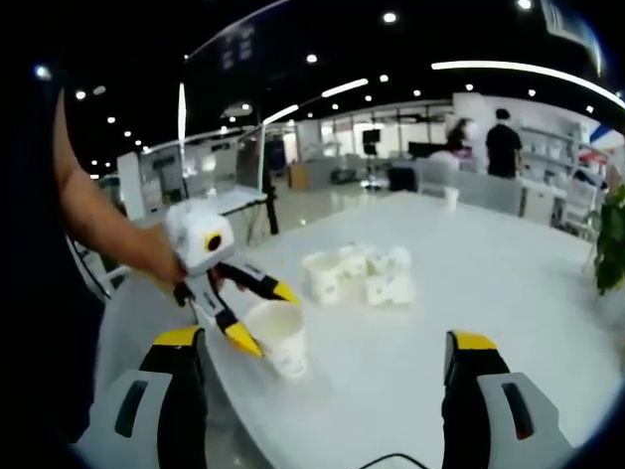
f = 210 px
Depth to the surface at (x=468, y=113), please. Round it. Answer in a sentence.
The distance from the camera to the surface at (x=468, y=113) is 3.2 m.
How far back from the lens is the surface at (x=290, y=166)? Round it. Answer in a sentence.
In camera coordinates, the surface at (x=290, y=166) has a depth of 5.5 m.
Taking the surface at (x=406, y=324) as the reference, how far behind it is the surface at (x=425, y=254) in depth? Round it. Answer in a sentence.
The depth gap between the surface at (x=406, y=324) and the farther surface at (x=425, y=254) is 0.2 m.
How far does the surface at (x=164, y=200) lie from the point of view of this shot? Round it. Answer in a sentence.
From the lens, the surface at (x=164, y=200) is about 5.0 m away.
